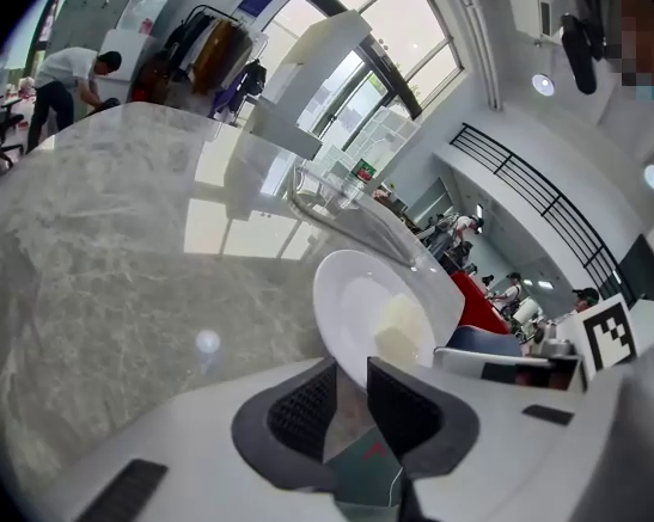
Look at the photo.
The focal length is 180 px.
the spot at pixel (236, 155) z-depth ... 289 mm.
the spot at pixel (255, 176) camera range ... 275 mm.
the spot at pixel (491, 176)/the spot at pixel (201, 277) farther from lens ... The spot at pixel (491, 176).
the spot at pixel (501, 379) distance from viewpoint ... 91 mm.
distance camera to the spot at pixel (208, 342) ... 94 mm.
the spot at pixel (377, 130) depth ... 2666 mm.
